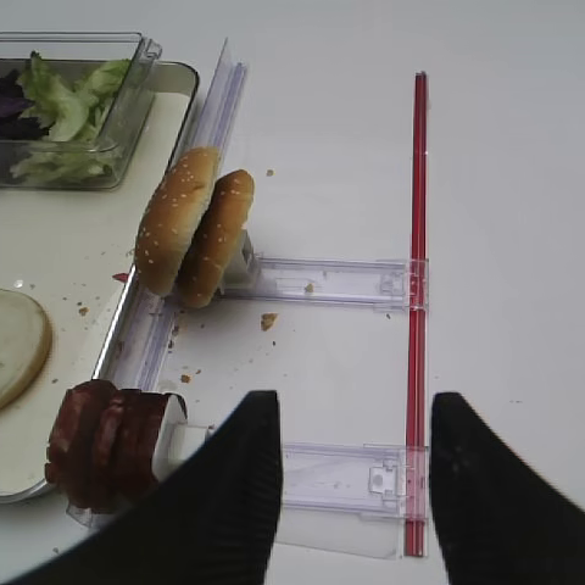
**In the direction the gripper is pointing, how far off is the tray at column 54, row 246?
(1) 44.8 cm
(2) 30.5 cm**
2

**How far do the fingertips need to slide left or right to match up with the tray at column 54, row 246?
(1) right by 21.3 cm
(2) left by 21.3 cm**
2

